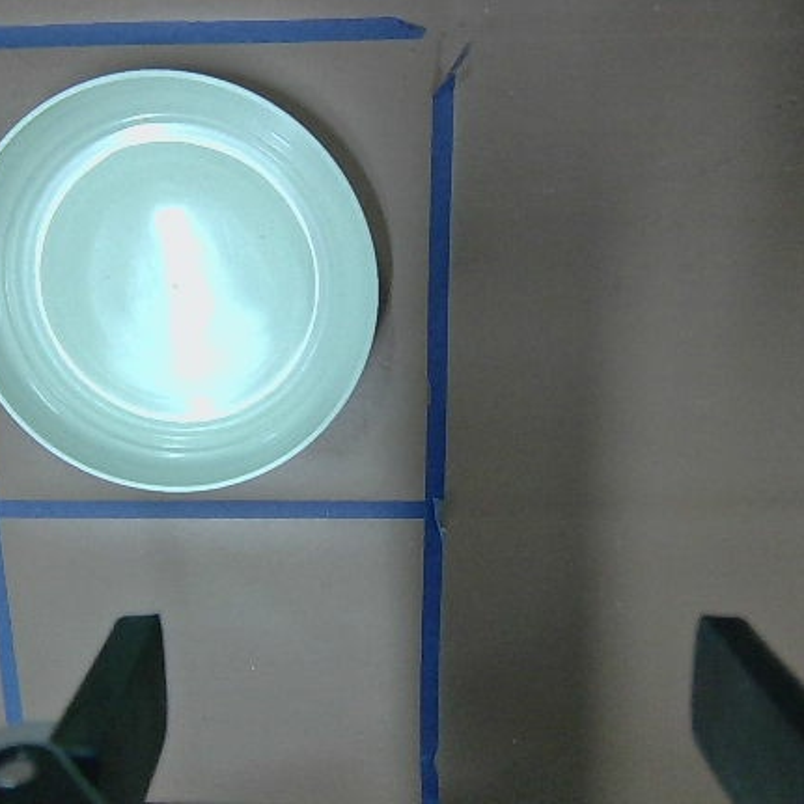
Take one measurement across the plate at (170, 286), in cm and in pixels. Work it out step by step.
True span ≈ 19.7 cm
Edge pixels: (166, 71), (166, 489)
Span in pixels = 489 - 71 = 418 px
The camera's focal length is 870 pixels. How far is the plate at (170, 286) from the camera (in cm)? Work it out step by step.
Depth = focal length · true span / span in pixels = 870 · 19.7 / 418 = 41.0 cm
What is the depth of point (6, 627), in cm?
48.3
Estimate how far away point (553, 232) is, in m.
0.416
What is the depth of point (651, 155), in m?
0.405
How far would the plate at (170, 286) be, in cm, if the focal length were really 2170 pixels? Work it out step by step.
Depth = focal length · true span / span in pixels = 2170 · 19.7 / 418 = 102.3 cm
